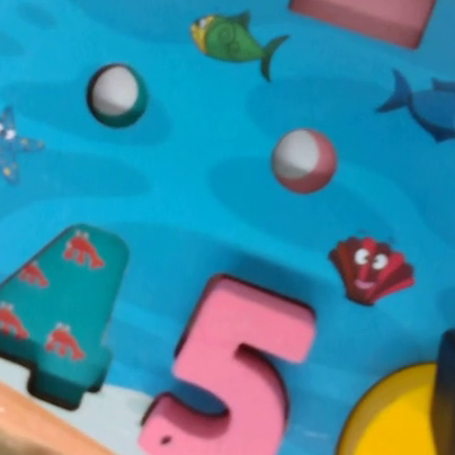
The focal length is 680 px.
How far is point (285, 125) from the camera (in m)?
0.130
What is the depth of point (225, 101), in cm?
13.1
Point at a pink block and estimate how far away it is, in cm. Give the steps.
Pixel: (241, 319)
Opposite edges: (174, 360), (287, 402)
Span in the image = √((287 - 174)² + (402 - 360)²) = 121 px
Physical span ≈ 2.4 cm
Depth = focal length × physical span / span in the image = 680 × 2.4 / 121 = 13.5 cm
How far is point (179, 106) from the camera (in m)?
0.132
